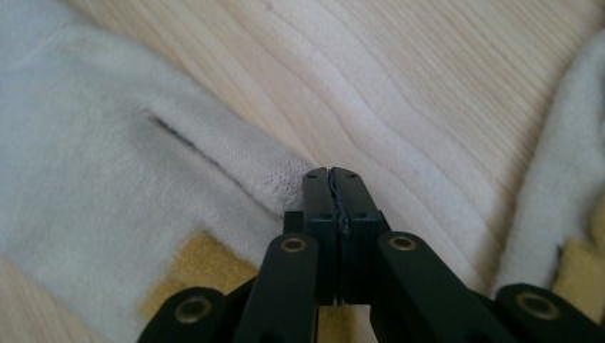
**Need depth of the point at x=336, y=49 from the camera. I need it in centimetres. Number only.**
12.6

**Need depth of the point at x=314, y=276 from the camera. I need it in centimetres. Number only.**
6.2

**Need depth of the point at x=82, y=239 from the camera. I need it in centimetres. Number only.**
9.1

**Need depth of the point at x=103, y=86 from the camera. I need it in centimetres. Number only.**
9.7

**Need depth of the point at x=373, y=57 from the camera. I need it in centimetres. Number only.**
12.5

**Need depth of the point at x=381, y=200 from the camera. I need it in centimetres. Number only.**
11.4

